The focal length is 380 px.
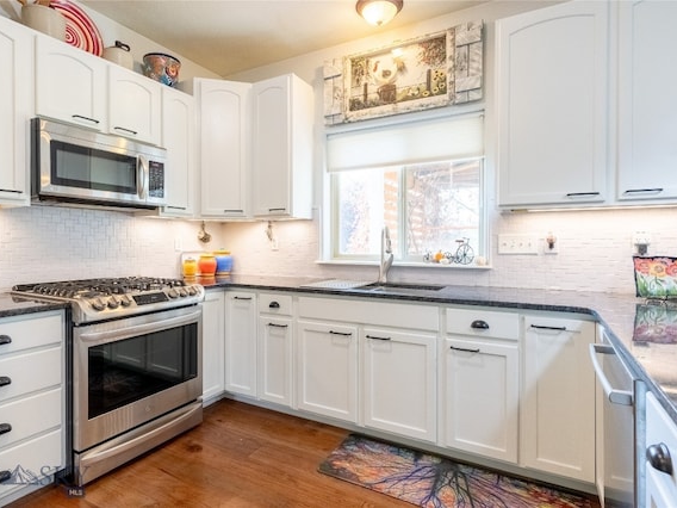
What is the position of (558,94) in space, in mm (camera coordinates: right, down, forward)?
(1163, -844, 2060)

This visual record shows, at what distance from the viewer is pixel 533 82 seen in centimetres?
211

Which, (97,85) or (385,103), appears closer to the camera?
(97,85)

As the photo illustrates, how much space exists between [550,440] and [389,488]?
0.82 meters

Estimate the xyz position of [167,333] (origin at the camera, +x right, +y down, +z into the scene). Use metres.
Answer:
(-1.04, 0.48, 2.28)

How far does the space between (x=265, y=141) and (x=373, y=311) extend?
161 centimetres

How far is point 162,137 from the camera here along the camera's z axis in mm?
2687

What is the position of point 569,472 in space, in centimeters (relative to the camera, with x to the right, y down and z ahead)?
(109, 104, 185)

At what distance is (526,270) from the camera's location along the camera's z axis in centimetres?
243

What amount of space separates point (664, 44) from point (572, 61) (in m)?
0.37

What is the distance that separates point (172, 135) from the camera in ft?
9.05

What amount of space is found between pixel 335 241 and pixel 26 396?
7.18ft

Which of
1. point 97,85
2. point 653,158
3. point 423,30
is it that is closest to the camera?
point 653,158

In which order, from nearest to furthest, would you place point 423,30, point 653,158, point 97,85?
1. point 653,158
2. point 97,85
3. point 423,30

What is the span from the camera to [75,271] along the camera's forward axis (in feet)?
8.11

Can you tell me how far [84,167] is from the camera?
2.14 m

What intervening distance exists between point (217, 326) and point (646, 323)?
2423mm

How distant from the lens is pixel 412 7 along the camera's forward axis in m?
2.56

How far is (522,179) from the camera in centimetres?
215

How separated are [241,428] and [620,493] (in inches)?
78.6

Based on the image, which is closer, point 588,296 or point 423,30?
point 588,296

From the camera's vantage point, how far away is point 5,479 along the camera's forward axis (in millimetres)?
1640

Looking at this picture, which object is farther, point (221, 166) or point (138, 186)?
point (221, 166)
